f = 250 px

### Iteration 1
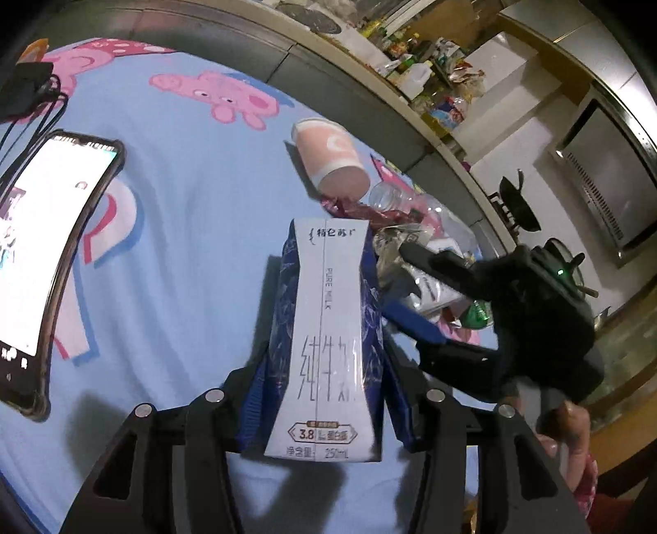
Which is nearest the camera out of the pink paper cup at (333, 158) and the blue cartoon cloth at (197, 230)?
the blue cartoon cloth


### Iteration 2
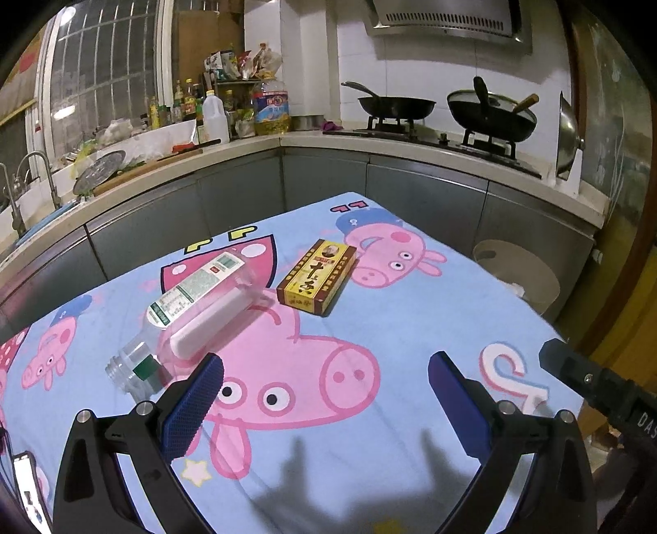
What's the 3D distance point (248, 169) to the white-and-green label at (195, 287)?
73.6 centimetres

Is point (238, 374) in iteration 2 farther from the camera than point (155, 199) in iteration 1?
yes

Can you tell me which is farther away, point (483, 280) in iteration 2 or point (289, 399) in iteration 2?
point (483, 280) in iteration 2

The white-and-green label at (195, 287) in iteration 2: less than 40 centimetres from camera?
yes

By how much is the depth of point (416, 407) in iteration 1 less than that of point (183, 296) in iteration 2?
14.5 centimetres

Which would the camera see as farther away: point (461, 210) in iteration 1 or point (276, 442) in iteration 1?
point (461, 210) in iteration 1

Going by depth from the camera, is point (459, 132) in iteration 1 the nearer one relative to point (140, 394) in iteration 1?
no

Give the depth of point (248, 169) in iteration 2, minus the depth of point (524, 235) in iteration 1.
-23.7 centimetres

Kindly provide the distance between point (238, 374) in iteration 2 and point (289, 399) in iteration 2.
5.8 centimetres

